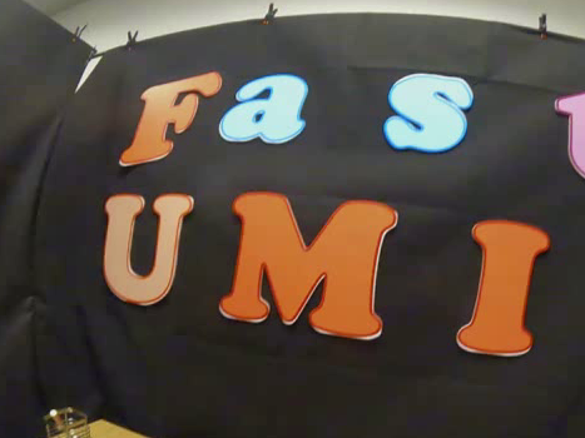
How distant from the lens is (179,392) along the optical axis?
0.807 meters

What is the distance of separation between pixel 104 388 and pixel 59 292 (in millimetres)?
306

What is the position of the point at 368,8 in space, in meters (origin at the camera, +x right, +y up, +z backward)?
(0.153, 0.653, -0.930)

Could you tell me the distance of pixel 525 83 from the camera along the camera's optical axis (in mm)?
749

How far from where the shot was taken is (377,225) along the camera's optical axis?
754 mm

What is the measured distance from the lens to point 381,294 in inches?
28.40

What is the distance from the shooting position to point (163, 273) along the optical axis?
2.853ft

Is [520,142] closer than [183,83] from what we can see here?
Yes

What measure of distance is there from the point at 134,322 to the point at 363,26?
95.6 cm

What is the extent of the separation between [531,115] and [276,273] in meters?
0.656

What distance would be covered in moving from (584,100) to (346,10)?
0.641 meters

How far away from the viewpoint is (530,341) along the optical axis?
24.06 inches

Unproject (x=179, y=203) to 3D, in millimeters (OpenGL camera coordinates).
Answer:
(-255, 48, -889)

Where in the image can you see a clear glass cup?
(68, 432)

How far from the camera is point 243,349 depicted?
0.781 metres

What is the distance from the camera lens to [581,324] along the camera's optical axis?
58.7 centimetres

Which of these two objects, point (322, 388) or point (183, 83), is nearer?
point (322, 388)
